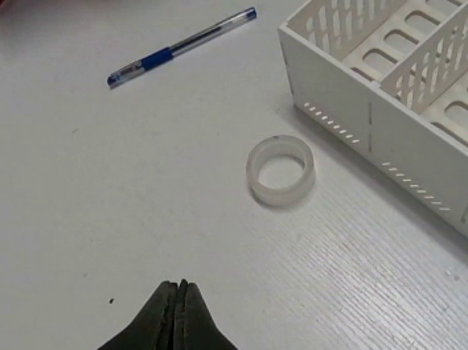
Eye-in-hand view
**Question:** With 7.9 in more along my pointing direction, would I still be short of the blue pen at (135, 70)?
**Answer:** Yep.

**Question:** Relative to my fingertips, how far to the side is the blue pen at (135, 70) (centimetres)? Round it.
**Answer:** Left 6 cm.

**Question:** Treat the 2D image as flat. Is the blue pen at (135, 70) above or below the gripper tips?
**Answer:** Above.

